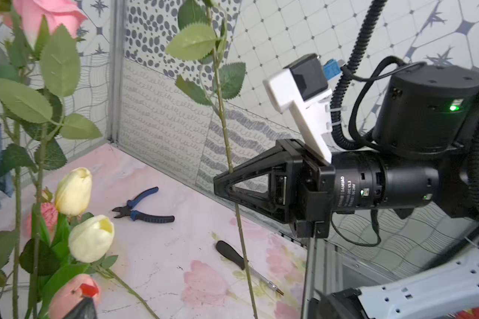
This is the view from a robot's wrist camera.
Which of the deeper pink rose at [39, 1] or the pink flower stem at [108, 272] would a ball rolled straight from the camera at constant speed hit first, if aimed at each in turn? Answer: The deeper pink rose
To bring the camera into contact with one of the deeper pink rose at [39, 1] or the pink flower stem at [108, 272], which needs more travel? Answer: The pink flower stem
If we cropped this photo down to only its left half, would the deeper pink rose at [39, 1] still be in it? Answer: Yes
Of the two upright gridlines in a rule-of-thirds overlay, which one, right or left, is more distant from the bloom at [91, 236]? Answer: Right
